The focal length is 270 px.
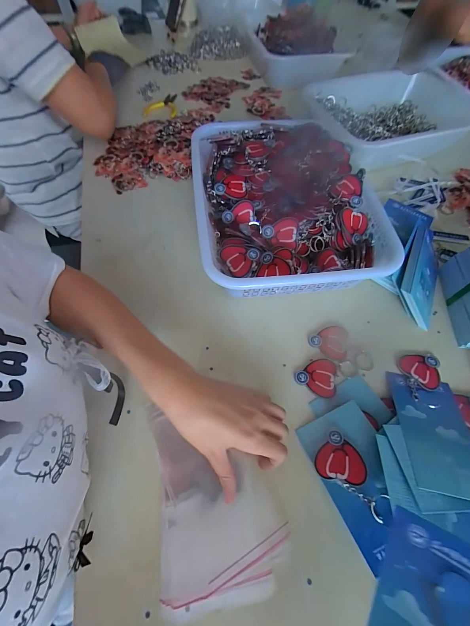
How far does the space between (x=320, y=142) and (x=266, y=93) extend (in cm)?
41.9

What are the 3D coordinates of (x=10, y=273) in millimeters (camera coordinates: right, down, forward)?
(-201, -36, 240)

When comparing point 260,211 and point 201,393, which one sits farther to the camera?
point 260,211

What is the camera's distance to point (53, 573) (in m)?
0.18

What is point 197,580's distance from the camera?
24.6 cm

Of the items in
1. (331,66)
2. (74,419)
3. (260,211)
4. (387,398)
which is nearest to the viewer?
(74,419)

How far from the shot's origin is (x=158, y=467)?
28.9cm

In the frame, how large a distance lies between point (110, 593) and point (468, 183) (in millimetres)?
843

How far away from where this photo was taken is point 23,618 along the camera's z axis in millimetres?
157

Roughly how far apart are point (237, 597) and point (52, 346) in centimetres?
27.9

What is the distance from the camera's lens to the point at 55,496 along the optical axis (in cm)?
19.8

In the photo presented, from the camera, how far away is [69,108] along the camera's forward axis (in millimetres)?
500

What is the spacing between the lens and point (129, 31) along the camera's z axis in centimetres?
93.6

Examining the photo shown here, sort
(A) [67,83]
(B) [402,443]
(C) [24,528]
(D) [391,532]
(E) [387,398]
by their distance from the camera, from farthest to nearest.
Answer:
(A) [67,83] → (E) [387,398] → (B) [402,443] → (D) [391,532] → (C) [24,528]

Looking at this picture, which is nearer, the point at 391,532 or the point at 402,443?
the point at 391,532

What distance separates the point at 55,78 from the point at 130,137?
0.503 feet

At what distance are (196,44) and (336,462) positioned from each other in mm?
1138

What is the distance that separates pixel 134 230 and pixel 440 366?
526mm

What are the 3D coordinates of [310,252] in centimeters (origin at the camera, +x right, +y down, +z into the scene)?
(11.3, -9.0, 39.8)

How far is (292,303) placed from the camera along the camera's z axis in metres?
0.40

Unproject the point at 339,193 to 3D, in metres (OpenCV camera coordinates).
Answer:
(0.157, -0.180, 0.404)

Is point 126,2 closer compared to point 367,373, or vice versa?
point 367,373

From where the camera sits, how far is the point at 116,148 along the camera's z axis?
0.57m
